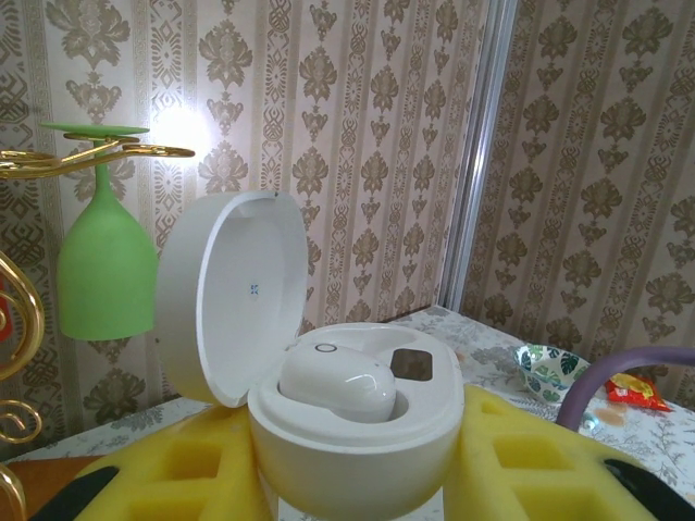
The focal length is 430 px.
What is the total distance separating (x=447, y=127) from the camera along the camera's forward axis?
2.751ft

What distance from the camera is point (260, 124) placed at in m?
0.555

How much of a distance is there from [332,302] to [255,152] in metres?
0.301

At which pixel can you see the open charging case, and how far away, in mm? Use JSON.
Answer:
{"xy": [359, 445], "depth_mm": 61}

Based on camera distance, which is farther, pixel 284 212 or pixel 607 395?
pixel 607 395

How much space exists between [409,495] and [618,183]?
0.828 metres

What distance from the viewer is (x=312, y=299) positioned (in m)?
0.711

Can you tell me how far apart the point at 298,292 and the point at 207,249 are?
51 millimetres

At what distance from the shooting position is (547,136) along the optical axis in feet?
2.641

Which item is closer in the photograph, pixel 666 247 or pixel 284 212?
pixel 284 212

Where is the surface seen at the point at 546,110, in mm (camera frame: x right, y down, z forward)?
(381, -287, 801)

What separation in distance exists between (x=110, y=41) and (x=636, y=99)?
77.3 cm

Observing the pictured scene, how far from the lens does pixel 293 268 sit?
0.110 metres

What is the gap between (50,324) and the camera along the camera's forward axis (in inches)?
17.66

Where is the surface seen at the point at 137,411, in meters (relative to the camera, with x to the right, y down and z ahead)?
(-0.269, 0.194, 0.542)

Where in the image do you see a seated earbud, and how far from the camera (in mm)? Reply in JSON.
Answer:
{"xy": [336, 385], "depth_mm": 68}

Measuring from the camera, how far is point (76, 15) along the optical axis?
39.3 cm

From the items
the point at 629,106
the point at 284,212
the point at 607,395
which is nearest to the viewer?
the point at 284,212

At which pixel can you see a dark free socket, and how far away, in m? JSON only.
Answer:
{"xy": [411, 366], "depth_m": 0.085}

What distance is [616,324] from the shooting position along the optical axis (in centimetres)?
75.9
